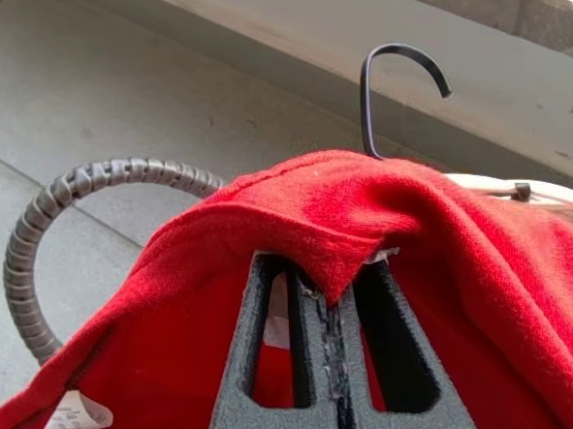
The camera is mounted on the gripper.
Which is closer: the surface at column 191, row 55, the surface at column 445, row 147?
=> the surface at column 445, row 147
Depth to the surface at column 42, row 91, please.
=> approx. 83.3 cm
What's the distance between the surface at column 344, row 125 and the surface at column 191, row 55?
=> approx. 22.8 cm
